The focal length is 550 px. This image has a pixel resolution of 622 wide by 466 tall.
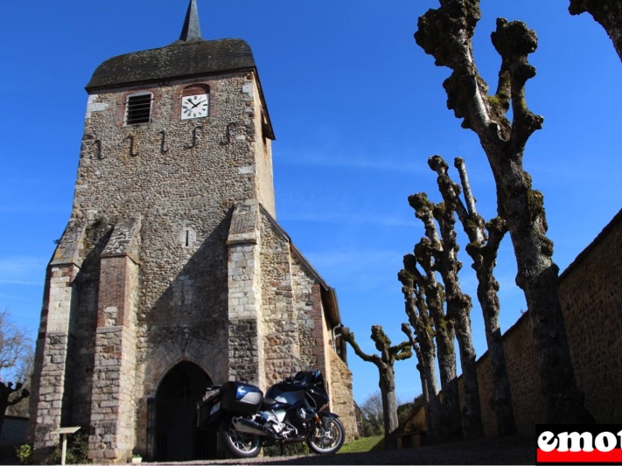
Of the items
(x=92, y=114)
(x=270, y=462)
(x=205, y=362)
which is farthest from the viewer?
(x=92, y=114)

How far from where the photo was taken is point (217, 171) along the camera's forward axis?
18055 millimetres

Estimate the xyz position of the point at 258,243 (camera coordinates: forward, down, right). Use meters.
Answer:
(16.53, 0.32, -1.58)

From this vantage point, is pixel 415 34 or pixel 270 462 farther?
pixel 415 34

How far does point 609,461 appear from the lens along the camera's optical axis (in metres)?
5.30

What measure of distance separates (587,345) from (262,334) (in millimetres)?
8784

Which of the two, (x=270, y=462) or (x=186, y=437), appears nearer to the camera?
(x=270, y=462)

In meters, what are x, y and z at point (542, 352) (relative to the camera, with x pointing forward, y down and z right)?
(7.34, 1.60, 3.10)

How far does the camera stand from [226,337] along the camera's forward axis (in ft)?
49.9

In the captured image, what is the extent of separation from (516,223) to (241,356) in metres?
8.41

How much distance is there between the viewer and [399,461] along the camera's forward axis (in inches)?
262

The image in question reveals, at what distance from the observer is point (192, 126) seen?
19.0 meters

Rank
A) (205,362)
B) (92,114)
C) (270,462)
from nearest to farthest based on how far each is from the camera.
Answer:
(270,462)
(205,362)
(92,114)

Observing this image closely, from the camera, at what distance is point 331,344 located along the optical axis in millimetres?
21674

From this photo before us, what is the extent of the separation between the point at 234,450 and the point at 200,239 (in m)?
9.45

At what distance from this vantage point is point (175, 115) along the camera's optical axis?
19.3 m

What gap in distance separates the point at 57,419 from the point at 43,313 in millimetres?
3284

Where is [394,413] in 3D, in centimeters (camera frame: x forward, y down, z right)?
(1996, 659, 305)

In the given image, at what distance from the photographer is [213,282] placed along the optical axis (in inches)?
635

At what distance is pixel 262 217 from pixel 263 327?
3.57 m

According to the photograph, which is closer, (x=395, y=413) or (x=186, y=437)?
(x=186, y=437)

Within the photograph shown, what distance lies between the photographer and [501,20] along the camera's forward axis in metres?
8.94

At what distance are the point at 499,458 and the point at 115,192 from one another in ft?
49.7
